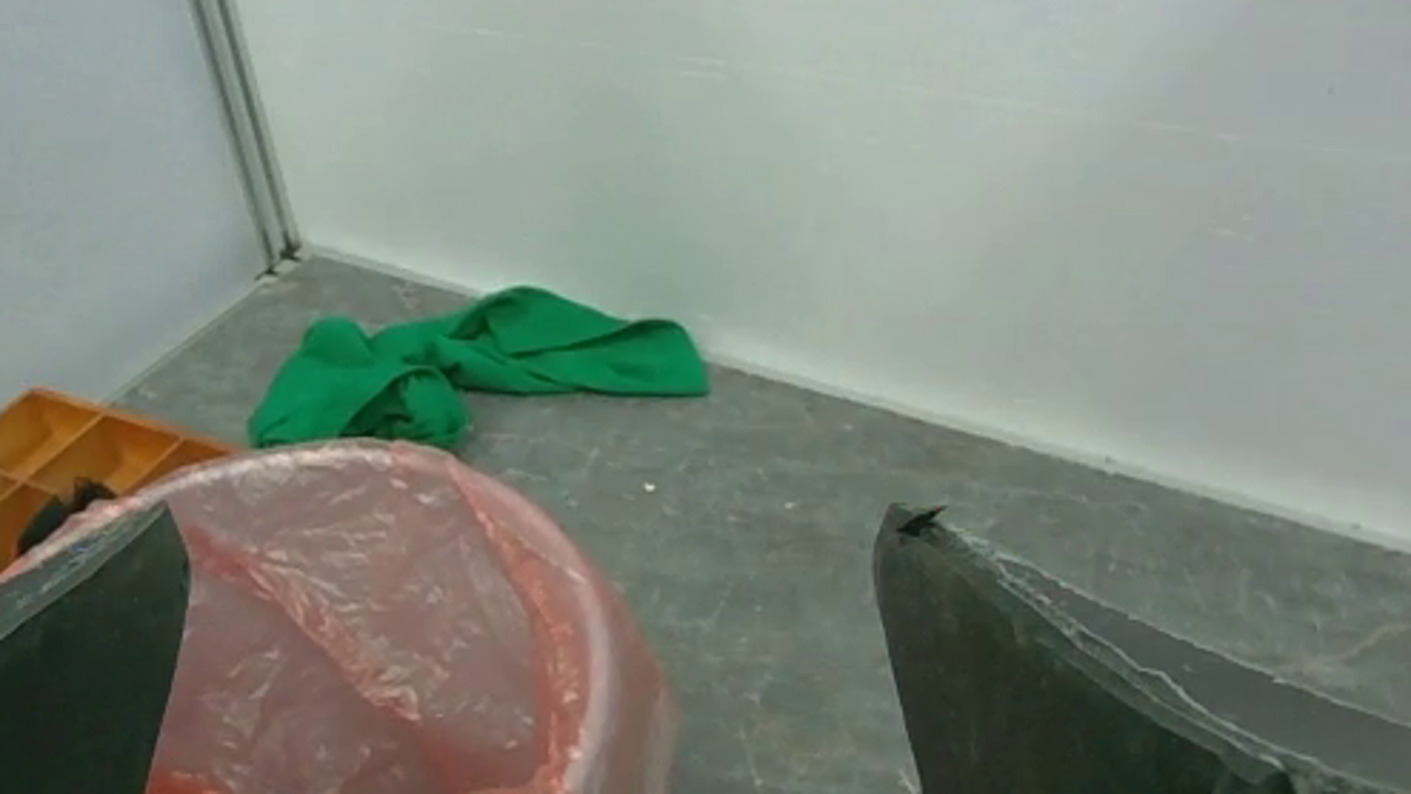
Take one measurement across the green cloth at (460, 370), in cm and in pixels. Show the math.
Actual size ≈ 33.4 cm
Edge pixels: (265, 401), (685, 336)
Apparent size = √((685 − 265)² + (401 − 336)²) = 425 px
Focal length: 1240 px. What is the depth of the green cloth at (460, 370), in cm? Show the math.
Distance = focal length × actual size ÷ apparent size = 1240 × 33.4 ÷ 425 = 97.4 cm
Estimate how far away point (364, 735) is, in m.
0.518
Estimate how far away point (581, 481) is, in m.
0.882
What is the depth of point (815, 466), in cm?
86.2
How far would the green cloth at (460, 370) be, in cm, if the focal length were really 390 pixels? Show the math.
Distance = focal length × actual size ÷ apparent size = 390 × 33.4 ÷ 425 = 30.6 cm
